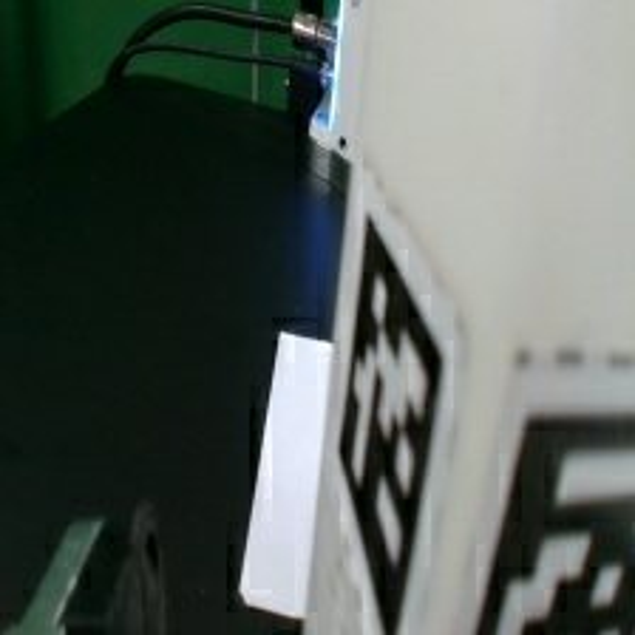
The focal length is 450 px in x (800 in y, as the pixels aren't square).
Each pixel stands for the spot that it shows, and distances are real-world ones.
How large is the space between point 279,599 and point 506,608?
14.5 cm

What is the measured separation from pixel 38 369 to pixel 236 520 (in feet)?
0.388

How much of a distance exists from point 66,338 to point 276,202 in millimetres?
207

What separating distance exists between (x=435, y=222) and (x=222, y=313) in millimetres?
258

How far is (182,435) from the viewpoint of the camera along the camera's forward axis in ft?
0.706

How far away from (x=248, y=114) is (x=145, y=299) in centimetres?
33.2

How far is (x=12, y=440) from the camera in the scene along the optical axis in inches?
7.73

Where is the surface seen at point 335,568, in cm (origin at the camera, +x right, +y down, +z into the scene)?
(0.2, 1.9, 5.9)

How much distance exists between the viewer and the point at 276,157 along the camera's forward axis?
497 millimetres

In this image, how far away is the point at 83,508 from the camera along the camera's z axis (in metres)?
0.181

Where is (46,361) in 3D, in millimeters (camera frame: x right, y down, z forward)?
(-143, 14, 233)

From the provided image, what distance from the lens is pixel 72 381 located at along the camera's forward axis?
22.7 centimetres

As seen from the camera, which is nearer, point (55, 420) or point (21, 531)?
point (21, 531)

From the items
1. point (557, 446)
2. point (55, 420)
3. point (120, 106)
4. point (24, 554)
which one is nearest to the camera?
point (557, 446)

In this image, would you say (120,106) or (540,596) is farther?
(120,106)

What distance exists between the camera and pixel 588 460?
36 millimetres

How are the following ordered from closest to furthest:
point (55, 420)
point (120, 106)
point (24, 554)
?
point (24, 554), point (55, 420), point (120, 106)

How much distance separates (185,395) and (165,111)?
0.359m

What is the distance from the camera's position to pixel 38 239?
30.6cm

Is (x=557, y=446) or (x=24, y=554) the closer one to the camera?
(x=557, y=446)

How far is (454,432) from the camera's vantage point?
36mm

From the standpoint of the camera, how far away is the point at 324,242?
0.381 meters

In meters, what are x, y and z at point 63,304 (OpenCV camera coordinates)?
(-0.152, -0.003, 0.265)
